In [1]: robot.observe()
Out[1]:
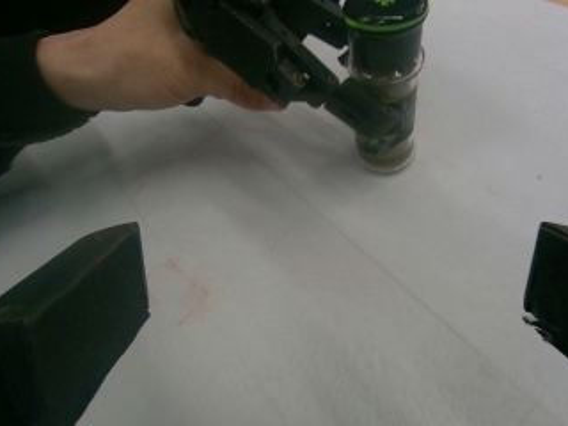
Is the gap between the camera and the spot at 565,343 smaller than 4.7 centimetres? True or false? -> false
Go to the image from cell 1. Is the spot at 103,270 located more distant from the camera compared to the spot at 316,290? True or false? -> false
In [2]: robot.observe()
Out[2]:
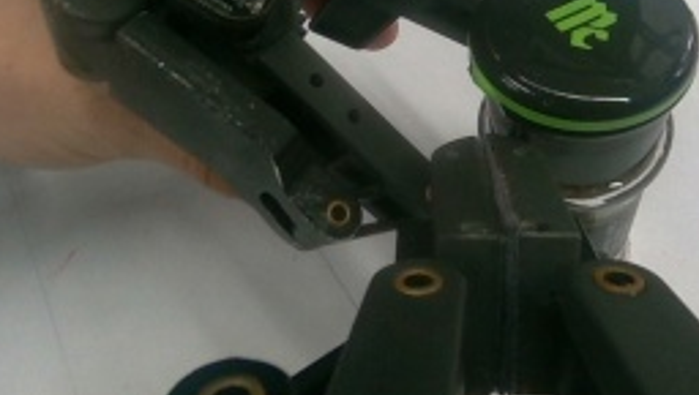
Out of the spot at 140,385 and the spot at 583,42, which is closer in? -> the spot at 583,42
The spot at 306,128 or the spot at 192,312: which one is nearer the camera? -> the spot at 306,128
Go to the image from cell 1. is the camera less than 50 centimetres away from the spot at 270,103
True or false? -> true
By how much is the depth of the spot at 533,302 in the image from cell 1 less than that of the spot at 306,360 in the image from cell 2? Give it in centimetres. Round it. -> 11 centimetres
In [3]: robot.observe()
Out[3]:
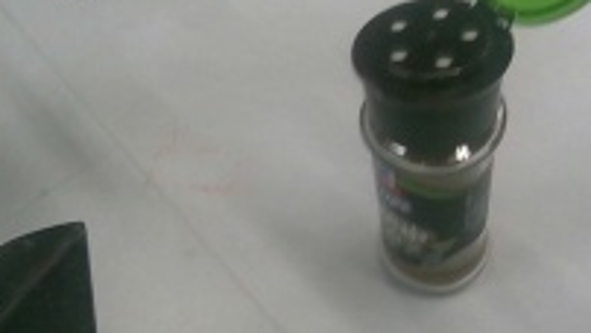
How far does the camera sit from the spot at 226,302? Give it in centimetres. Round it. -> around 25 centimetres
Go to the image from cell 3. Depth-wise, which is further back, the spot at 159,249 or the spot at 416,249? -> the spot at 159,249
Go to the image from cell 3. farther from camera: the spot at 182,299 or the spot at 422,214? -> the spot at 182,299
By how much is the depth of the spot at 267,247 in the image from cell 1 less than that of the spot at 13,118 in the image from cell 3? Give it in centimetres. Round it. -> 10 centimetres
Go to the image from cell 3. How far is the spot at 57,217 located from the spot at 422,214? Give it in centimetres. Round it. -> around 18 centimetres
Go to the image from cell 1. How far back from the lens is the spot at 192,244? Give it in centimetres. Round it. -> around 26 centimetres
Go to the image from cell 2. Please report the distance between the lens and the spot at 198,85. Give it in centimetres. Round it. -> around 10 centimetres
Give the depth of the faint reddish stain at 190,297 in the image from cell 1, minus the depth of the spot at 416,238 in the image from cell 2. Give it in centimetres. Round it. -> 13 centimetres
